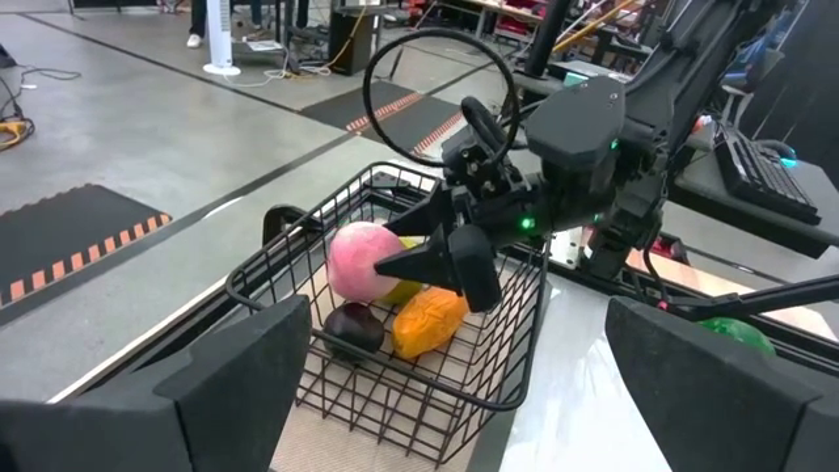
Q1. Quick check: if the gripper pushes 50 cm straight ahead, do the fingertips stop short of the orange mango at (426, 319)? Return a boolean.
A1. False

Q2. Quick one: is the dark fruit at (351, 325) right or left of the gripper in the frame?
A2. Left

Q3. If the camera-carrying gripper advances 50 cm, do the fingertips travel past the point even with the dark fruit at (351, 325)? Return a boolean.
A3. True

